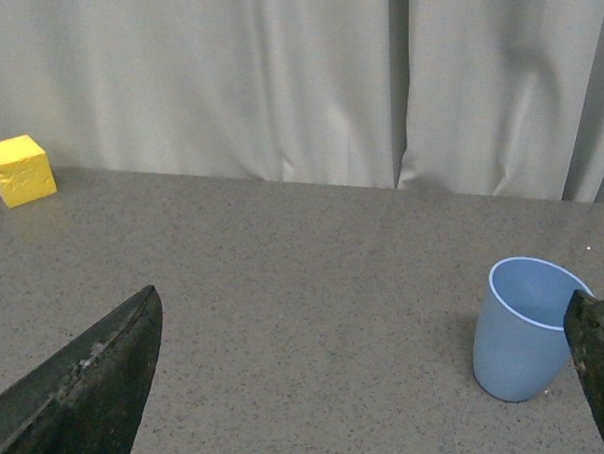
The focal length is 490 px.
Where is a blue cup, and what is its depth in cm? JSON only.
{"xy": [523, 329], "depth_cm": 33.5}
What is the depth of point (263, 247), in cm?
56.5
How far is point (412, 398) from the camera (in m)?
0.396
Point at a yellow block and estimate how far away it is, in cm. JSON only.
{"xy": [17, 170], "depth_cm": 59.5}
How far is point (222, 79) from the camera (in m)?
0.614
